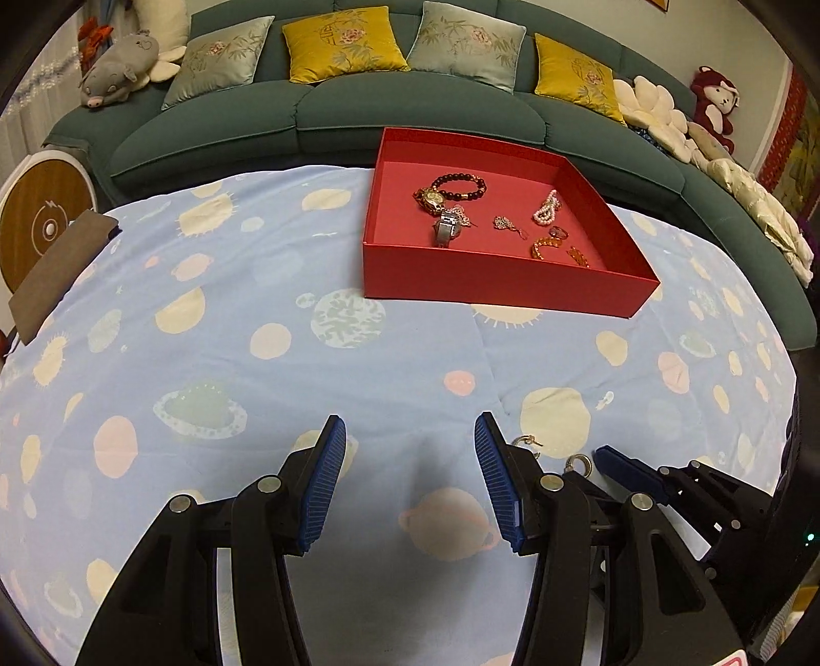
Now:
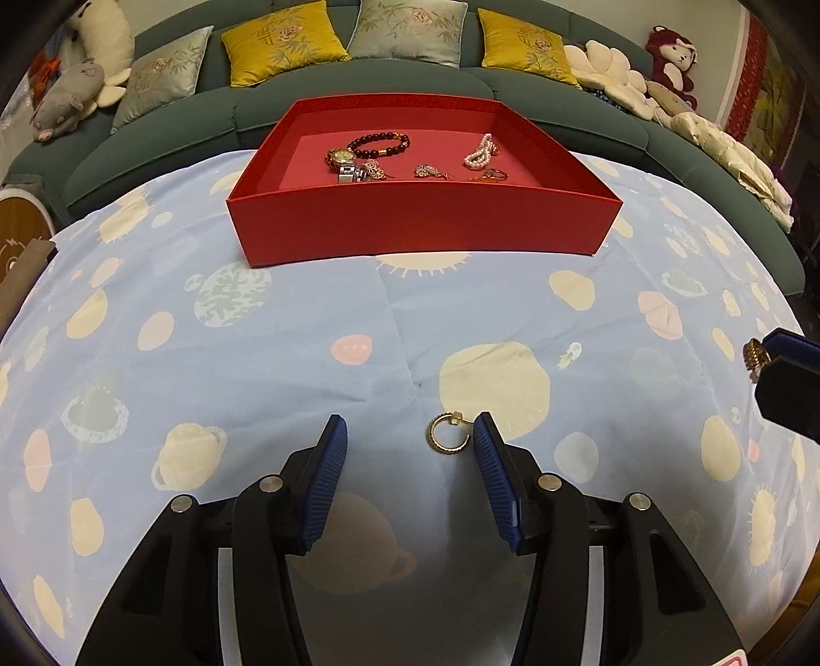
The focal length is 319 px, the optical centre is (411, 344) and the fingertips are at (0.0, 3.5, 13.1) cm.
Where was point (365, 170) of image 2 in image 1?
[455, 217]
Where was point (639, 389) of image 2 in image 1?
[651, 431]
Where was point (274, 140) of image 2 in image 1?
[377, 179]
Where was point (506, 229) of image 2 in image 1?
[571, 296]
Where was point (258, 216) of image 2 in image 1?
[381, 260]
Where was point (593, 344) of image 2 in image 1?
[622, 393]
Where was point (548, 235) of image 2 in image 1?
[600, 303]
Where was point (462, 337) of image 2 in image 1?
[536, 381]
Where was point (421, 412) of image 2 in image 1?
[508, 434]
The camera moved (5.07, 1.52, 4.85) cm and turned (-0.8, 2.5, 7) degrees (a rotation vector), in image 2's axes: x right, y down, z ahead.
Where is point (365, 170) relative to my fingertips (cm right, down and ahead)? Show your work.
Match in image 1: (455, 217)
Lens distortion: too large to triangulate
Estimated depth ≈ 23.1 cm
Right of the camera ≈ -3.8 cm
Down from the camera ≈ -14.2 cm
From the fingertips = (right, down, depth) - fingertips = (-3.8, -14.2, 23.1) - (0.0, 3.5, 13.1) = (-3.8, -17.7, 10.0) cm
Would closing now pinch that exact spot? no
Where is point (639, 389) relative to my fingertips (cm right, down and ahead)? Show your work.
Match in image 1: (651, 431)
Lens distortion: too large to triangulate
Estimated depth ≈ 14.2 cm
Right of the camera ≈ 12.6 cm
Down from the camera ≈ 2.5 cm
From the fingertips = (right, down, depth) - fingertips = (12.6, 2.5, 14.2) - (0.0, 3.5, 13.1) = (12.6, -1.0, 1.1) cm
Would closing now pinch that exact spot? no
